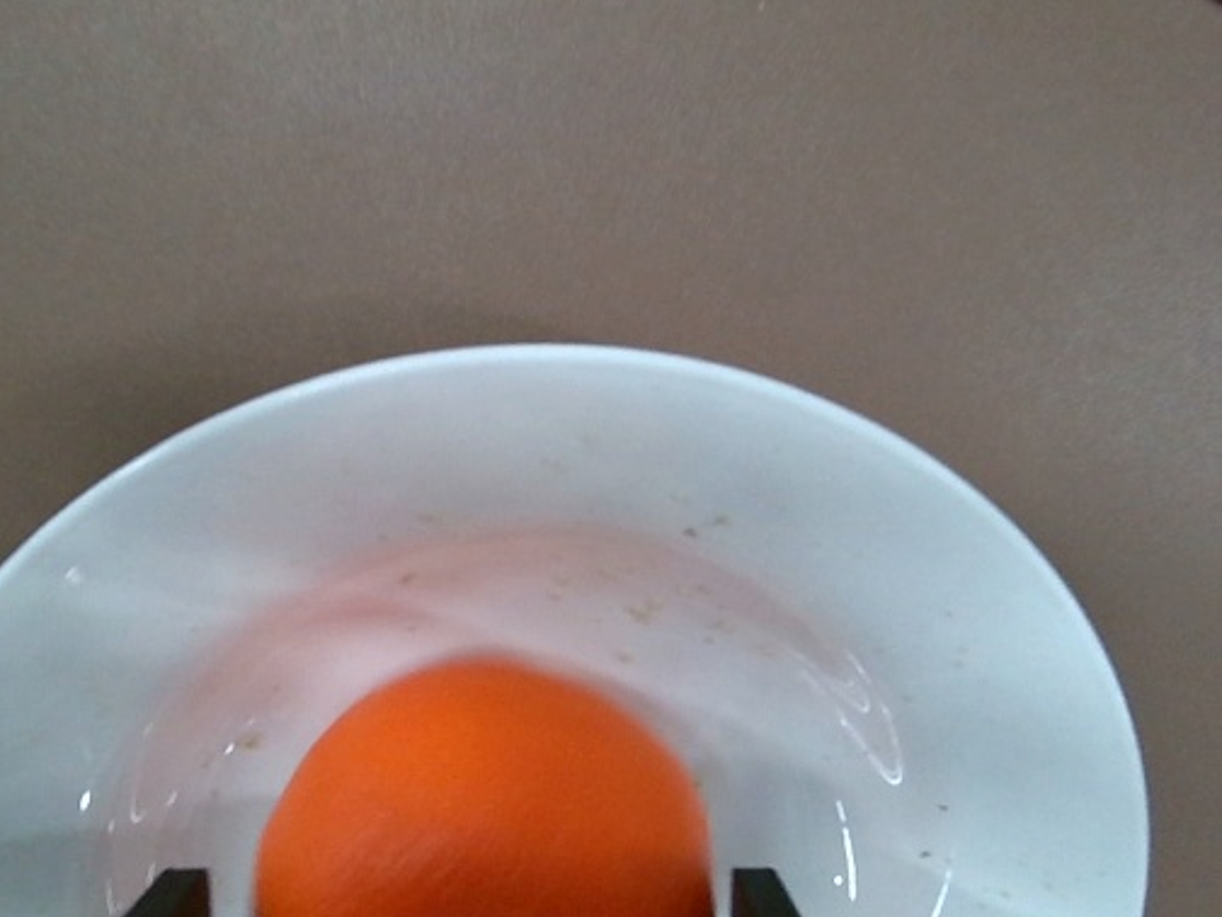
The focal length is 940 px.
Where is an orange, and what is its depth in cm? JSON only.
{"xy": [478, 859], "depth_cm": 12.9}
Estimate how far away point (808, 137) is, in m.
0.157
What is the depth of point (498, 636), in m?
0.172
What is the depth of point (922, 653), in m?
0.157
